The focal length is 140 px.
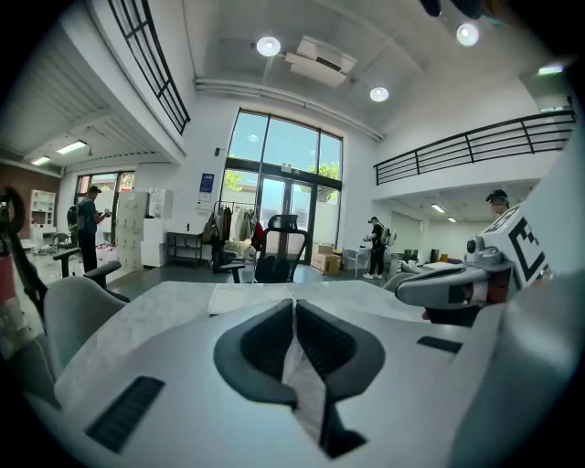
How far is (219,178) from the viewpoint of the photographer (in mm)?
2890

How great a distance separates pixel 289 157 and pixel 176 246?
142.32 inches

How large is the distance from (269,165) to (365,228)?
345.6 centimetres

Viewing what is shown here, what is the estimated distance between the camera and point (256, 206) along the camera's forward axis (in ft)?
11.04

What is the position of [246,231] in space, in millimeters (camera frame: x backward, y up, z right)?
(-2896, 27, -993)

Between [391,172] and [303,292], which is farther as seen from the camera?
[391,172]

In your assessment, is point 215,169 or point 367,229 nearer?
point 215,169

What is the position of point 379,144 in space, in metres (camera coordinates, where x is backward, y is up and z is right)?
(-3.986, 3.194, 3.167)

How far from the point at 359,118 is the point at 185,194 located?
18.533 ft

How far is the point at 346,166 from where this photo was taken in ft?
12.73

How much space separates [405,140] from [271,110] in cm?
413.8

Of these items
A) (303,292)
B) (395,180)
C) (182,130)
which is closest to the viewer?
(303,292)

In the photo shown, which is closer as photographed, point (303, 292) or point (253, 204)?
point (303, 292)

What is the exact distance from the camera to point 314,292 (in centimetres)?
64.5

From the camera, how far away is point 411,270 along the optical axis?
402.4cm

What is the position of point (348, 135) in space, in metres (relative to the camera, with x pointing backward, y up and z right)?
(-3.837, 3.243, 1.880)

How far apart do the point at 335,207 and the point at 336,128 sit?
2.60 meters

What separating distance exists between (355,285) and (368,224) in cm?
407.0

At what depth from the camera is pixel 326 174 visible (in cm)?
395.0

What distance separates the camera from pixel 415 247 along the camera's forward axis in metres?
5.01

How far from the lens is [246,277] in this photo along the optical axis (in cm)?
247.8

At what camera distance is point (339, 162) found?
407.9 centimetres

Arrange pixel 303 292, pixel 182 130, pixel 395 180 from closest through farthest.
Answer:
pixel 303 292
pixel 182 130
pixel 395 180
